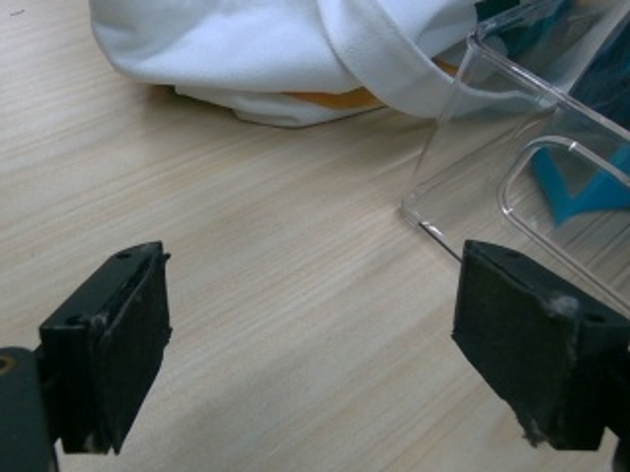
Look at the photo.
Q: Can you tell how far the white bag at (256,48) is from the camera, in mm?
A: 185 mm.
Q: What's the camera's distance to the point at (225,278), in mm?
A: 159 mm.
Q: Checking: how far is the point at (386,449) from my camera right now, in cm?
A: 13.1 cm.
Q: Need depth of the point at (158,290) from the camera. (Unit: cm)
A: 8.6 cm.
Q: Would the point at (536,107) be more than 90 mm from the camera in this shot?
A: Yes.
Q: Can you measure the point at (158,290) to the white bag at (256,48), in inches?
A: 5.4 in.
